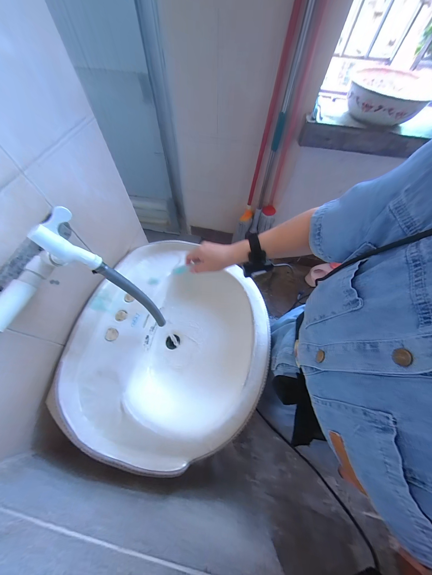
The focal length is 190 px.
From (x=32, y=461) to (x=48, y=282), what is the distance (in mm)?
350

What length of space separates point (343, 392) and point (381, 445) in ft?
0.151

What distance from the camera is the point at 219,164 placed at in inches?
46.65

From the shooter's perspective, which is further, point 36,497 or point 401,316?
point 36,497

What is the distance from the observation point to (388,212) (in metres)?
0.197

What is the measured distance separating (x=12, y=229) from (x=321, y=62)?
1208 mm

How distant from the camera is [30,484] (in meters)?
0.316

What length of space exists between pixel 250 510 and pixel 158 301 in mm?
522

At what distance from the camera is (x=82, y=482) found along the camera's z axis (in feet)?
1.148

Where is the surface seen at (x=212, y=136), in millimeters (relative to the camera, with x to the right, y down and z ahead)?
(-16, -742, 944)

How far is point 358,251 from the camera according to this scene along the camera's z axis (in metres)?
0.241

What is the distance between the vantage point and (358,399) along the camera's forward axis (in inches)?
7.40

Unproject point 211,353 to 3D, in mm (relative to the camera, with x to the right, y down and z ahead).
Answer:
(-13, 209, 614)

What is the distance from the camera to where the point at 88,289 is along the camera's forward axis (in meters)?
0.447

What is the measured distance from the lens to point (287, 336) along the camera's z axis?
17.14 inches

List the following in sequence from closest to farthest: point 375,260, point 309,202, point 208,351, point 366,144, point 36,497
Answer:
point 375,260
point 36,497
point 208,351
point 366,144
point 309,202

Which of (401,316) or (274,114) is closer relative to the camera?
(401,316)

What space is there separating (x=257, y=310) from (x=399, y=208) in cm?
39.5

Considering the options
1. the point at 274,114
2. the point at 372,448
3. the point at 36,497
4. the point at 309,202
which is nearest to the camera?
the point at 372,448

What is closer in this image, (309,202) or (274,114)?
(274,114)

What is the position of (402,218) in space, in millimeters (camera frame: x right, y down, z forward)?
(179, -66, 185)

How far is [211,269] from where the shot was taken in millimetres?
439

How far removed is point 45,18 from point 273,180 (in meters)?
1.048
